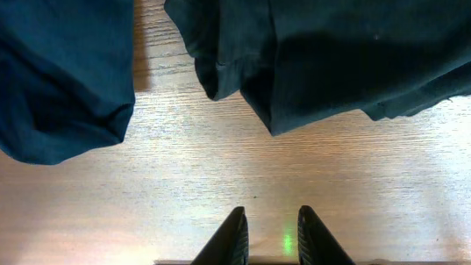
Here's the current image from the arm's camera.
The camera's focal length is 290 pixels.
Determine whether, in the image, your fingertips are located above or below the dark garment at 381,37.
The fingertips appear below the dark garment at 381,37 in the image.
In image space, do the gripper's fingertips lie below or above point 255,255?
The gripper's fingertips appear above point 255,255 in the picture.
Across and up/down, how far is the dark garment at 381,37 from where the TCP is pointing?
In the plane at right angles to the fingers, the tool must move to align with the dark garment at 381,37 by 5.0 cm right and 4.8 cm up.
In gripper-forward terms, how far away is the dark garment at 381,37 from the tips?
In the pointing direction, the distance still to close between the jaws and the dark garment at 381,37 is 6.6 cm.
